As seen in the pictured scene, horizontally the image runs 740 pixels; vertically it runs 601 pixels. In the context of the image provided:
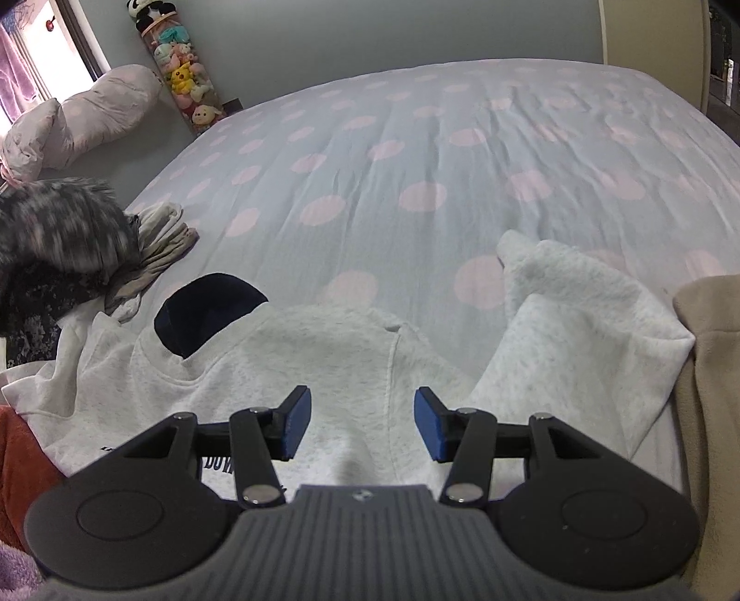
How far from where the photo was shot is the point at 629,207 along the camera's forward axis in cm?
31.4

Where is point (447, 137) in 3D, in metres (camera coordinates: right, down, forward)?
(0.142, -0.293, 0.515)

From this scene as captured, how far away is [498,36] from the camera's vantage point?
123.4 centimetres

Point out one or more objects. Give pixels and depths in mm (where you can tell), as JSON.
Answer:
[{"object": "orange-red cloth", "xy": [18, 457]}, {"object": "navy-lined collar", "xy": [203, 304], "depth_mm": 291}, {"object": "light grey sweatshirt", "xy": [333, 361], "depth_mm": 263}, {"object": "beige garment", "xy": [712, 370]}, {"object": "spotted bedsheet", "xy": [440, 153], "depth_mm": 486}, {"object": "pink pillow", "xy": [78, 124]}]

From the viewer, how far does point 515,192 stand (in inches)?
15.06

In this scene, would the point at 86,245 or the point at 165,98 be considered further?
the point at 165,98

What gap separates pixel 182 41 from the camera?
1.403 meters

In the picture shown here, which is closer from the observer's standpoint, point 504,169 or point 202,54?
point 504,169

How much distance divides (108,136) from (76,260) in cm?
142.2

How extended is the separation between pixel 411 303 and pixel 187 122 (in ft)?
7.572

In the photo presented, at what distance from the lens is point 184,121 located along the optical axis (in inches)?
71.70

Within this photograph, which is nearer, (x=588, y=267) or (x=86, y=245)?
(x=588, y=267)

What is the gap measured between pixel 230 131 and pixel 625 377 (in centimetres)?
118.8

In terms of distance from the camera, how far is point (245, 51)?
1.551m

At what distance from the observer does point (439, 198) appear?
413 mm

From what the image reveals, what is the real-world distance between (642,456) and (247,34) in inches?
92.14

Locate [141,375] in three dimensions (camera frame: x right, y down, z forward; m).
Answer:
(-0.218, 0.062, 0.287)

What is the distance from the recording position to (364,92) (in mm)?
824
